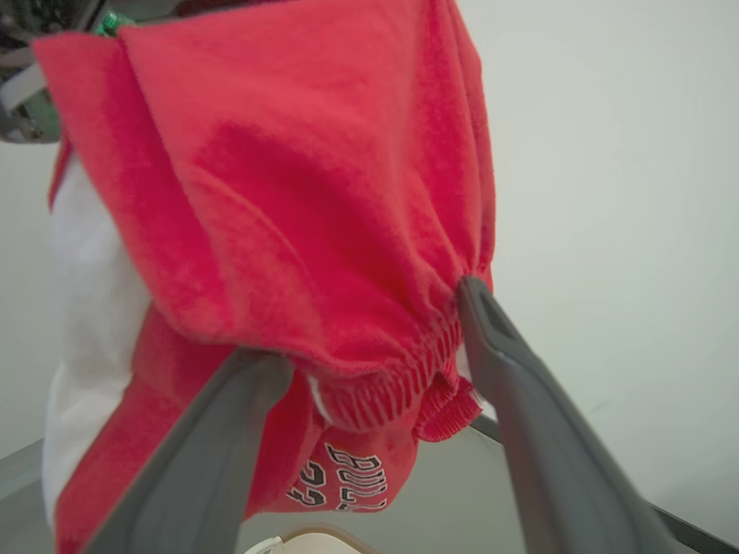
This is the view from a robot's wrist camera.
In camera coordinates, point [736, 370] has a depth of 0.543 meters.
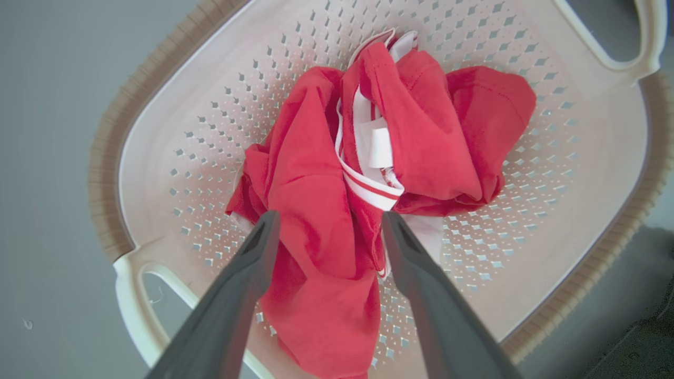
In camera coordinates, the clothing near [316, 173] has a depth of 0.159 meters.
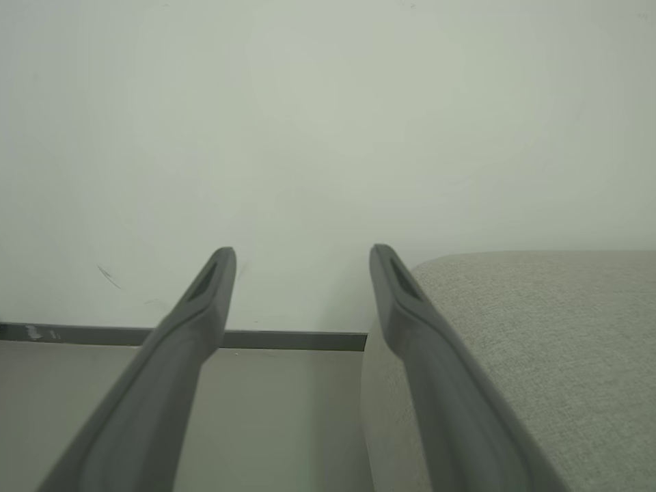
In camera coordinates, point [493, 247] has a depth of 0.630 meters.
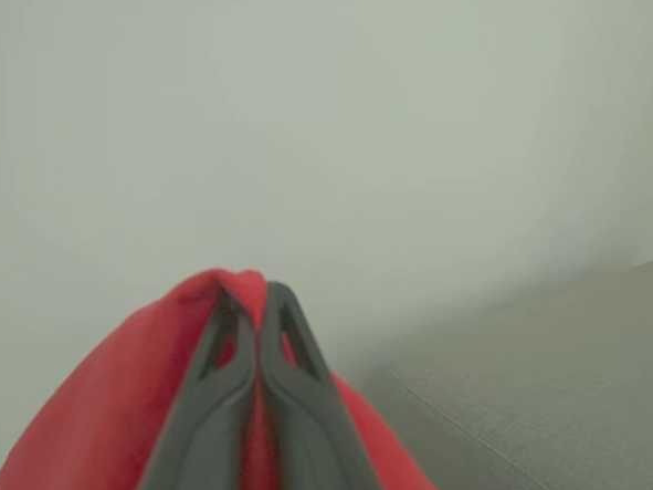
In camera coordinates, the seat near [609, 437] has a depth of 0.604 meters.
